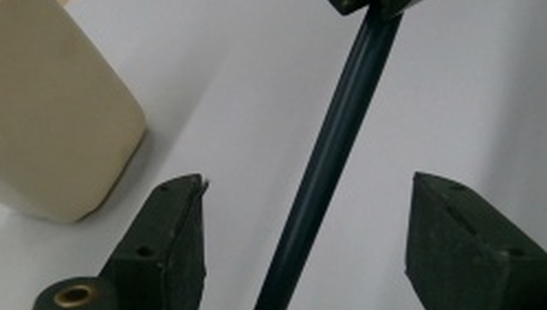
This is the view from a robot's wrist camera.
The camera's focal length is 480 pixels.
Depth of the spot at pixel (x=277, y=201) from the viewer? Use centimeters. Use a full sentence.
Relative to the camera, the spot at pixel (x=277, y=201) sits at a depth of 21.8 cm.
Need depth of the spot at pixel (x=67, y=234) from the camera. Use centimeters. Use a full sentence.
In this image, the depth of the spot at pixel (x=67, y=234) is roughly 25.3 cm.
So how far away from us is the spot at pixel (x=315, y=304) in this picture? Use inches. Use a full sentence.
The spot at pixel (x=315, y=304) has a depth from the camera of 7.1 in.
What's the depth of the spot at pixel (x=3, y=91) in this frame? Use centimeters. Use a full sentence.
The spot at pixel (x=3, y=91) has a depth from the camera of 19.5 cm.
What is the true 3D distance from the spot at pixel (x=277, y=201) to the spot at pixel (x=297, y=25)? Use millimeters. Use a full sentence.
The straight-line distance between the spot at pixel (x=277, y=201) and the spot at pixel (x=297, y=25) is 125 mm.
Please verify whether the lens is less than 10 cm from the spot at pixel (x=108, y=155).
no
